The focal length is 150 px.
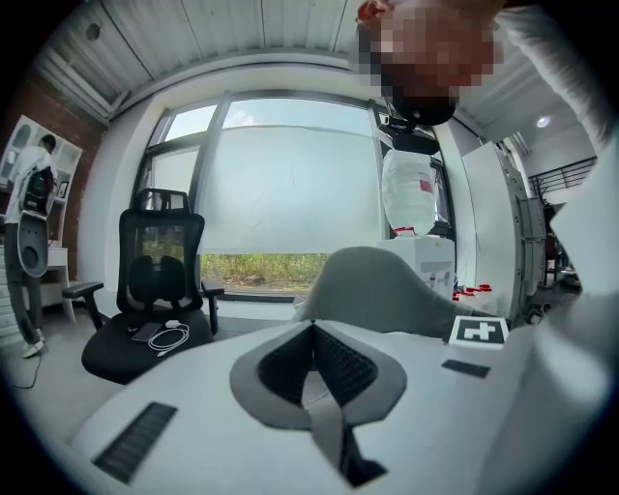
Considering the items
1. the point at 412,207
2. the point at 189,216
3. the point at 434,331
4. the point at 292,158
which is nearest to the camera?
the point at 434,331

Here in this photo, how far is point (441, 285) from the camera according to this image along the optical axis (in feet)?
1.65

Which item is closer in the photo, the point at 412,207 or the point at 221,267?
the point at 412,207

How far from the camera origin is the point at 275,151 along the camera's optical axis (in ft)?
3.82

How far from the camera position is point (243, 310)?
892 millimetres

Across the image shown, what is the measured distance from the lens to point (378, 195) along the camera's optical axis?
1239 mm

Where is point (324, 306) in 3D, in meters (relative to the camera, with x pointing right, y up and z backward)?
(0.039, -0.148, -0.349)

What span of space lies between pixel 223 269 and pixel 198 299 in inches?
17.93

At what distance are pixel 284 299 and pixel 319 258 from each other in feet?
1.41

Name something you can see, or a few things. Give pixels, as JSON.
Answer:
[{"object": "black office chair", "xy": [154, 290]}]

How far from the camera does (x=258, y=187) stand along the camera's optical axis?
114.8 centimetres

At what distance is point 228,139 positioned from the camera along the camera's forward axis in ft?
3.71

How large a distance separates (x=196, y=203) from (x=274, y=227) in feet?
2.33

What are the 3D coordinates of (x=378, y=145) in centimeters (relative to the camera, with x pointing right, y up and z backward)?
(68.7, 101.5, -118.6)

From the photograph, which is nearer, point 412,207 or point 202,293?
point 412,207

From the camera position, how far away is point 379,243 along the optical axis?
73.0 centimetres

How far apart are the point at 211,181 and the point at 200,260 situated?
72.0cm

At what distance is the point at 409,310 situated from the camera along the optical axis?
0.36 meters
